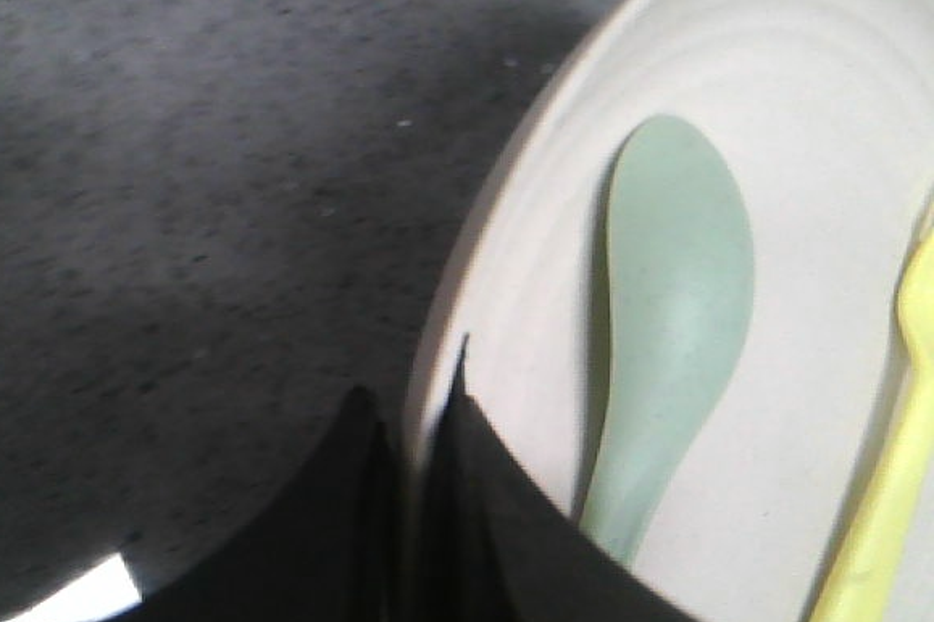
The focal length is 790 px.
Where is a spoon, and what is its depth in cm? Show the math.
Position in the image: (681, 257)
Endpoints: (659, 499), (690, 125)
Apparent span = sqrt((690 - 659)**2 + (499 - 125)**2) = 375 px
Actual span ~ 7.9 cm
Depth = focal length * actual span / apparent span = 790 * 7.9 / 375 = 16.6 cm
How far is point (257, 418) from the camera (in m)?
0.20
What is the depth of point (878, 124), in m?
0.20
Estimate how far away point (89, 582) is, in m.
0.18
